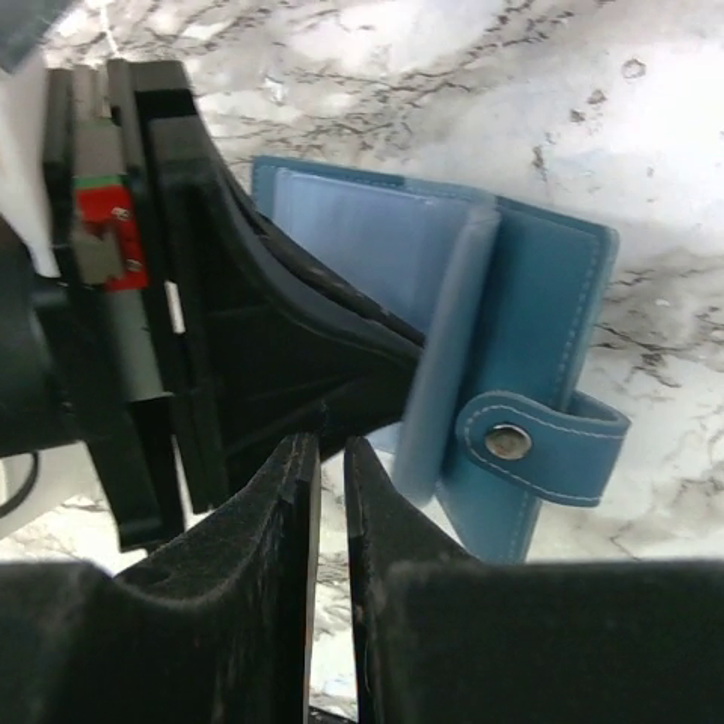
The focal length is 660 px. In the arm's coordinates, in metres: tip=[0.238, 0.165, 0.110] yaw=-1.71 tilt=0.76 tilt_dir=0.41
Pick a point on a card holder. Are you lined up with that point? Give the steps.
Card holder: pixel (539, 287)
Going straight down, the gripper lands at: (397, 402)
Offset right in the picture ≈ 0.034 m
Offset up in the picture ≈ 0.032 m
Picture right, in the arm's axes = (cos(yaw), sin(yaw)) = (cos(-1.71), sin(-1.71)) = (-0.139, -0.990)
Picture up, in the arm's axes = (-sin(yaw), cos(yaw)) = (0.990, -0.139)
Move = offset right × picture right + offset up × picture up = 0.034 × (-0.139, -0.990) + 0.032 × (0.990, -0.139) = (0.027, -0.038) m
Goal = tip + move = (0.238, 0.165) + (0.027, -0.038) = (0.265, 0.127) m
Length of the move = √(0.027² + (-0.038)²) = 0.047 m
Lined up (within 0.02 m)? 0.047 ≥ 0.02, so no
